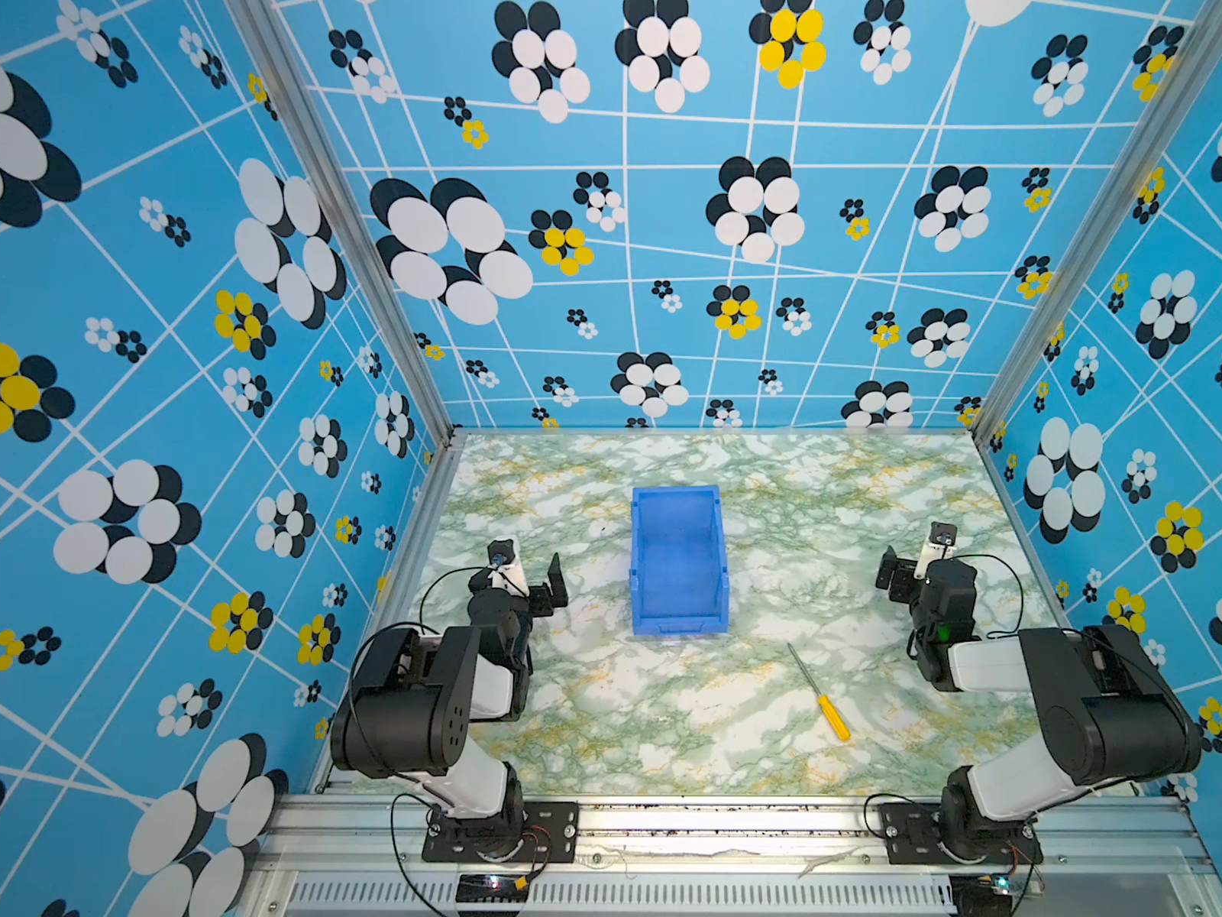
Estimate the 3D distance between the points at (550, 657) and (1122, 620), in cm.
90.3
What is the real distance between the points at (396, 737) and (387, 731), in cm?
0.9
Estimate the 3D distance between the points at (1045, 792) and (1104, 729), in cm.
13.2
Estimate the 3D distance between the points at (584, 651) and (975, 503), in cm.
79.5
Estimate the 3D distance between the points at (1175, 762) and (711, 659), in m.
0.58
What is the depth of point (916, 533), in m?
1.06
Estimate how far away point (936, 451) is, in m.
1.19
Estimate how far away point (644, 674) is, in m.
0.89
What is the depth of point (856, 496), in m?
1.11
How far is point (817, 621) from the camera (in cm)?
95.1
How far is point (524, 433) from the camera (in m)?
1.23
